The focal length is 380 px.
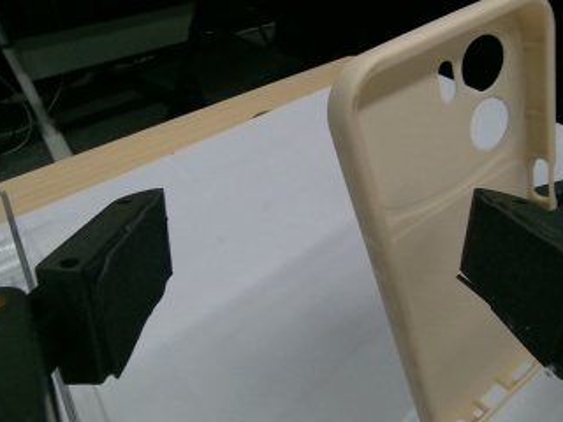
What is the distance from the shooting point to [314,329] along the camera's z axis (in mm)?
272

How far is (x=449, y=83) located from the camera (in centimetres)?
53.1

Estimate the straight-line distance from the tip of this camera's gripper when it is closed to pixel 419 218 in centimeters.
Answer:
4.3

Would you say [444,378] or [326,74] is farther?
[326,74]

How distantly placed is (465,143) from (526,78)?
0.101 ft

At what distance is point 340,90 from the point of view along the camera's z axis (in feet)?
0.310

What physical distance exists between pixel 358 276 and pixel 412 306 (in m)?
0.173

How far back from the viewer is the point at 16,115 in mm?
1707

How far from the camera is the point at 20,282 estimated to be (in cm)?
30.5

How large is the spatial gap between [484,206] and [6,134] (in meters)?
1.942

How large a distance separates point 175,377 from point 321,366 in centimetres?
9.6

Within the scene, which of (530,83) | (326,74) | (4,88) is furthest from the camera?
(4,88)

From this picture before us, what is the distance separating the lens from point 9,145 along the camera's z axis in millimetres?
1554

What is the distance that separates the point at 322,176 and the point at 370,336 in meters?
0.177

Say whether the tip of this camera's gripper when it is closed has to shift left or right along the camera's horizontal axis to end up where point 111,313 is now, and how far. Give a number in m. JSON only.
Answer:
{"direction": "left", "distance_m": 0.040}

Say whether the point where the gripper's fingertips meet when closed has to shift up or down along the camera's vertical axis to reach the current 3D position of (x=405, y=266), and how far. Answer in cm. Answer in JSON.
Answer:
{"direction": "down", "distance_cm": 2.3}

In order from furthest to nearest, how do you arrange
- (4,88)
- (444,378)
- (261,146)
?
(4,88), (261,146), (444,378)

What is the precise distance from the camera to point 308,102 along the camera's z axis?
500 millimetres

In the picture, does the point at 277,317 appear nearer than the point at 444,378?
No

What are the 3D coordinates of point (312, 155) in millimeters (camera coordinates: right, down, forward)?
(34, -61, 419)

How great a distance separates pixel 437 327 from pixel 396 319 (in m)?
0.027

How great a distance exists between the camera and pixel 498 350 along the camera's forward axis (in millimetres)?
167

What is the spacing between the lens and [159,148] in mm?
466

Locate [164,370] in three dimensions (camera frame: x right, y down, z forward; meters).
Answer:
(-0.077, 0.105, 0.254)

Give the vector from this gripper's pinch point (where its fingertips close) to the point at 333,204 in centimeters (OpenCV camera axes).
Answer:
(4.1, -0.1, 25.5)

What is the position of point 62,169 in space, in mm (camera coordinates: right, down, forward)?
(-249, -47, 440)

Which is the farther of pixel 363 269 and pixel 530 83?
pixel 363 269
